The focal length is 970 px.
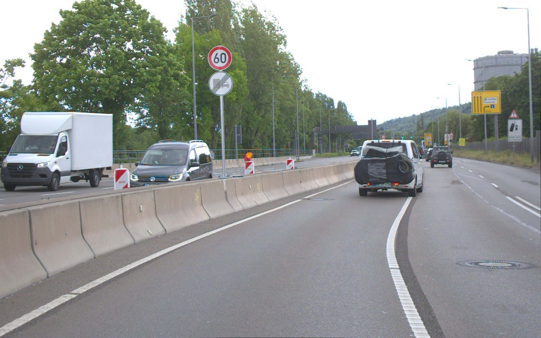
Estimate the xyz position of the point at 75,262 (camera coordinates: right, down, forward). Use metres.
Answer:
(-2.40, 1.19, 12.02)

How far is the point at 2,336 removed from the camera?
25.8 ft

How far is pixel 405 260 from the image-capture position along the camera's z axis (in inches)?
545

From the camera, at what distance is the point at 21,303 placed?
31.0 ft

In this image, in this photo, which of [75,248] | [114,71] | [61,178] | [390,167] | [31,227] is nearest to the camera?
[31,227]

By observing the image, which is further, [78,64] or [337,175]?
[78,64]

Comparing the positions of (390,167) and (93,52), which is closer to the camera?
(390,167)

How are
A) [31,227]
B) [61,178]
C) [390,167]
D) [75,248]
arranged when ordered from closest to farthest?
[31,227] < [75,248] < [390,167] < [61,178]

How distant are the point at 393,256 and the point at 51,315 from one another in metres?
6.47

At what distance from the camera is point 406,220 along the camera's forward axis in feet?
69.5

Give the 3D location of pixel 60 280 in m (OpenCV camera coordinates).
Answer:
(-2.39, 1.31, 11.08)

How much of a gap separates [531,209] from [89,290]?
17199mm

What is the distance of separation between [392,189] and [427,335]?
886 inches

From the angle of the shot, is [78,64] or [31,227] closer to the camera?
[31,227]

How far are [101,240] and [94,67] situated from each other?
47343mm

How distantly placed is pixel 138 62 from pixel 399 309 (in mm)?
58930

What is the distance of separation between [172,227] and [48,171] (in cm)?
2007

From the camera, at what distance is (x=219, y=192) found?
2155 cm

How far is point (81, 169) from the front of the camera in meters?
37.6

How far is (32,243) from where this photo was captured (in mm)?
10923

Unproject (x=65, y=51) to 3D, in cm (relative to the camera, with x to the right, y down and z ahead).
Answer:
(-1342, -746, 6380)

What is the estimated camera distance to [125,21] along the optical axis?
63637mm

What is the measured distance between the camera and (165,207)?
17.2 metres
